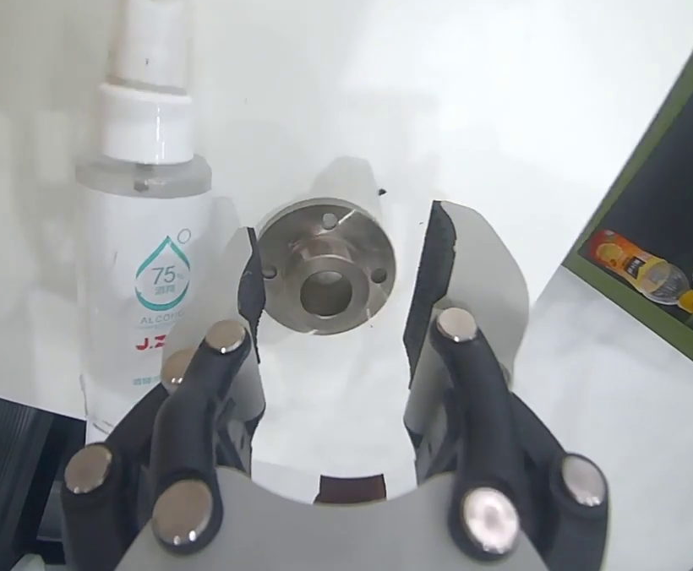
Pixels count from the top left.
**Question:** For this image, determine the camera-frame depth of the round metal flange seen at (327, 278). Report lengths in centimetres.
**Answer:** 14.9 centimetres.

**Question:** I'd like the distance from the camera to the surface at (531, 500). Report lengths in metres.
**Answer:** 0.068 metres.

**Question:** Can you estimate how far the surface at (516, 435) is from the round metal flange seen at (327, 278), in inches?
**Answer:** 3.5 inches.

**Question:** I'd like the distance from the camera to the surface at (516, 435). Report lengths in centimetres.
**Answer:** 7.4 centimetres.

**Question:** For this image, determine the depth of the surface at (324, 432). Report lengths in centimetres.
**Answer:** 20.6 centimetres.

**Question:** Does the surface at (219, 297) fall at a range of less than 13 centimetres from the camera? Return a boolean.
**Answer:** True

